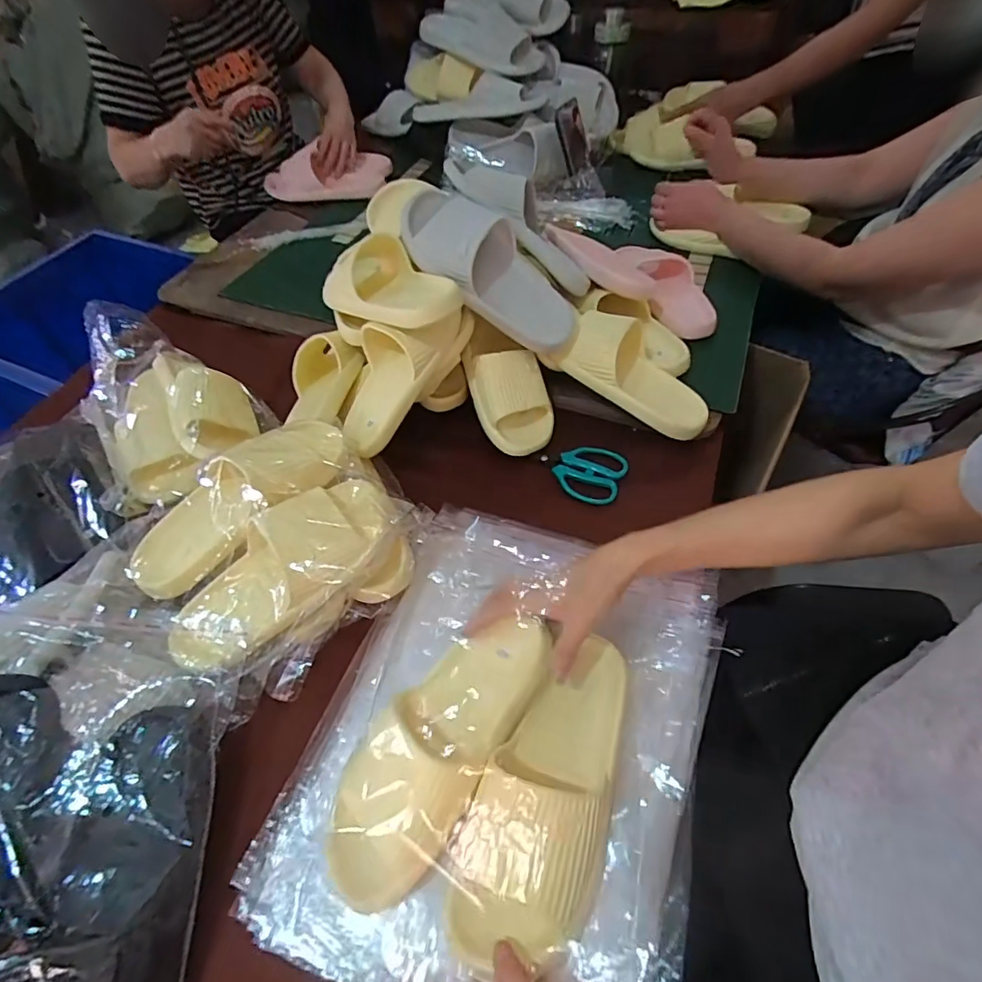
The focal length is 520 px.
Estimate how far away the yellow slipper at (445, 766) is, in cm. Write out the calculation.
Edges: (523, 620), (354, 911)
Actual span across the line of sight ≈ 27.9 cm
Apparent span = √((523 - 354)² + (911 - 620)²) = 337 px
Distance from the camera = focal length · actual span / apparent span = 520 · 27.9 / 337 = 43.1 cm
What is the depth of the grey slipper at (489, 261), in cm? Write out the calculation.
Edges: (409, 201), (574, 333)
Actual span across the line of sight ≈ 26.6 cm
Apparent span = √((574 - 409)² + (333 - 201)²) = 211 px
Distance from the camera = focal length · actual span / apparent span = 520 · 26.6 / 211 = 65.6 cm
